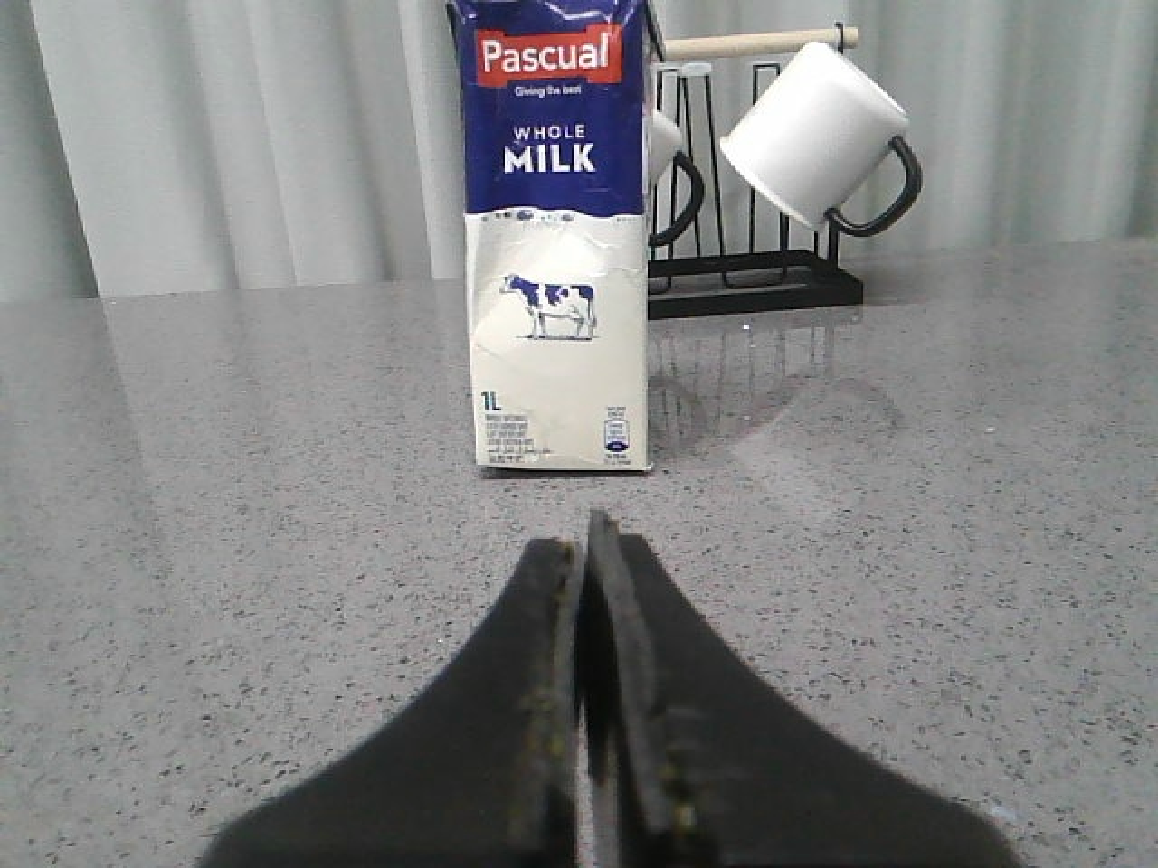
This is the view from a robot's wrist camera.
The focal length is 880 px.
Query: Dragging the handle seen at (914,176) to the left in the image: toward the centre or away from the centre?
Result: toward the centre
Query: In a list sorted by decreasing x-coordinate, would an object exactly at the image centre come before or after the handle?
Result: after
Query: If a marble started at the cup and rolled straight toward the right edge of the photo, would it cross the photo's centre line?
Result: no
